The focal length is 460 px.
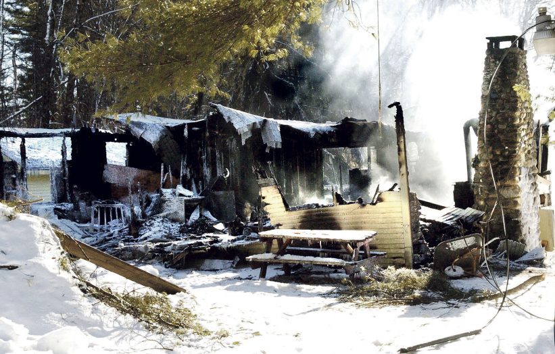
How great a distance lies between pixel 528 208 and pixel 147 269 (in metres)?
9.42

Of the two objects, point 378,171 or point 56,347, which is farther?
point 378,171

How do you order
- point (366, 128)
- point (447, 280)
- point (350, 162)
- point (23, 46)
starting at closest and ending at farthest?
point (447, 280) < point (366, 128) < point (23, 46) < point (350, 162)

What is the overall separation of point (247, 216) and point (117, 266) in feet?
39.4

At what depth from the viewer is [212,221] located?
52.2 ft

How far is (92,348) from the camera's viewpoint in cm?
447

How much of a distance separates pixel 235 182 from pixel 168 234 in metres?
4.56

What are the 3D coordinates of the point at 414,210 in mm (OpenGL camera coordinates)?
(3478, -848, -11555)

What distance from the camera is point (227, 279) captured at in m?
9.84

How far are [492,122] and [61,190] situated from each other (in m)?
16.3

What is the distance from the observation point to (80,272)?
570 centimetres

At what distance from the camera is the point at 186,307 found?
637 cm

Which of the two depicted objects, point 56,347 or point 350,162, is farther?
point 350,162

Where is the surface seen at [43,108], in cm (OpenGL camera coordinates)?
(-1351, 396, -2633)

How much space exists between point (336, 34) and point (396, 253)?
96.3ft

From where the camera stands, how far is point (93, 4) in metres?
27.9

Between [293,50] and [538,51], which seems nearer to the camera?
[538,51]

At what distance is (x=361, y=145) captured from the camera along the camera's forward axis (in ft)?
67.9

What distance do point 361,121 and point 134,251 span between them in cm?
1084

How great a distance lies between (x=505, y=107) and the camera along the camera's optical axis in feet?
36.7

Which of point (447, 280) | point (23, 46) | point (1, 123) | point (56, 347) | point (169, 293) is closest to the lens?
point (56, 347)

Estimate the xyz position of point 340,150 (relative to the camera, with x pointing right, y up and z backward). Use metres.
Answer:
(5.09, 2.11, -36.91)

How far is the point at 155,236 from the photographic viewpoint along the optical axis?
544 inches
